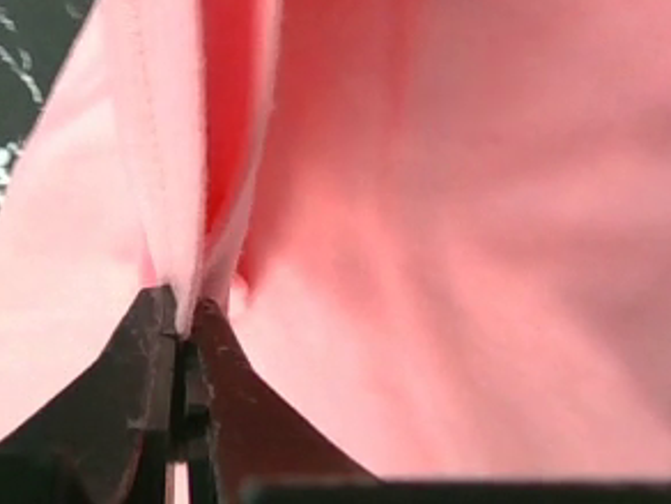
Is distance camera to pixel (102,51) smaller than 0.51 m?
Yep

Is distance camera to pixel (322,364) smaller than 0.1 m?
Nope

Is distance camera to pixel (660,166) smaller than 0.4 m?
Yep

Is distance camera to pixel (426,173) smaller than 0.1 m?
Nope

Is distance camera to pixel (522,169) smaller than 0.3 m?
Yep

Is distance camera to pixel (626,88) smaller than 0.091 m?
Nope

